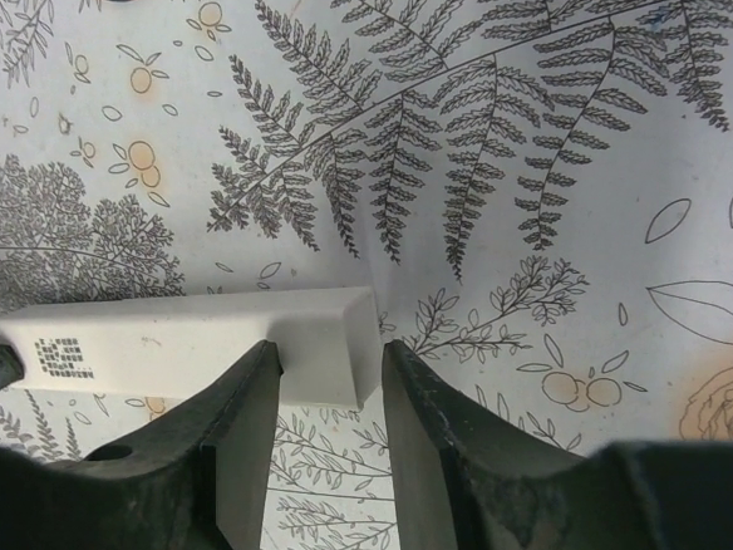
What depth would a depth sensor at the camera report for pixel [586, 219]?
13.5 centimeters.
How far does pixel [160, 266] sit from pixel [96, 13]?
8.6 centimeters.
So how far is pixel [569, 119] from pixel [714, 389]?
7.4 centimeters.
